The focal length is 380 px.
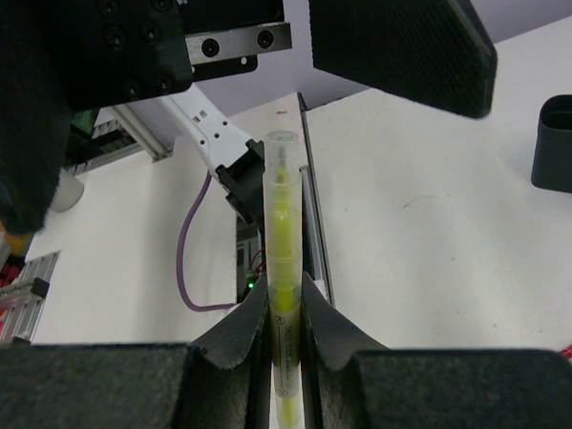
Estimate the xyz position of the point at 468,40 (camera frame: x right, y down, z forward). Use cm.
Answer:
(3.2, -3.1, 6.6)

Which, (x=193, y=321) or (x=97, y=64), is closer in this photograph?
(x=97, y=64)

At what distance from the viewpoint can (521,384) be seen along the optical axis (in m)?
0.031

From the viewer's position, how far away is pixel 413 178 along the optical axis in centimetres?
52.0

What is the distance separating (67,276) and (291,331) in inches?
27.35

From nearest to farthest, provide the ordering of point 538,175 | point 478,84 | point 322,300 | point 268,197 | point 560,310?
point 478,84 → point 268,197 → point 322,300 → point 560,310 → point 538,175

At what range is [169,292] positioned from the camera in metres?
0.563

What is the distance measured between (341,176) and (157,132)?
39.4 centimetres

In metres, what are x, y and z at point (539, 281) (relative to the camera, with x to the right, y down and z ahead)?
(0.266, 0.071, 0.386)

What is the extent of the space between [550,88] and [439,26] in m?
0.579

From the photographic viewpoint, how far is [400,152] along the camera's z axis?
0.554m

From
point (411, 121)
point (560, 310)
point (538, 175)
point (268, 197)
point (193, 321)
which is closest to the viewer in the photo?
point (268, 197)

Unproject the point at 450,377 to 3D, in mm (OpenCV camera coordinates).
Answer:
(14, 14, 32)

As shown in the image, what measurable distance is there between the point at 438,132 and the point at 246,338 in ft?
1.774

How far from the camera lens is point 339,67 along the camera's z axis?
11.2 cm

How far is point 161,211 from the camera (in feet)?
2.220

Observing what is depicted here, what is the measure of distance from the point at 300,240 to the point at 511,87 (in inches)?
23.04

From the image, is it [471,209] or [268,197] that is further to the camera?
[471,209]

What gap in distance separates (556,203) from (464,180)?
0.105 meters

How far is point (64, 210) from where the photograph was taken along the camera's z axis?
79.7cm

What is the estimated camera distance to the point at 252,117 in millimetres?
721

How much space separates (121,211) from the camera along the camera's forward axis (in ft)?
2.371

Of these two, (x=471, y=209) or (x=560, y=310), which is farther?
(x=471, y=209)
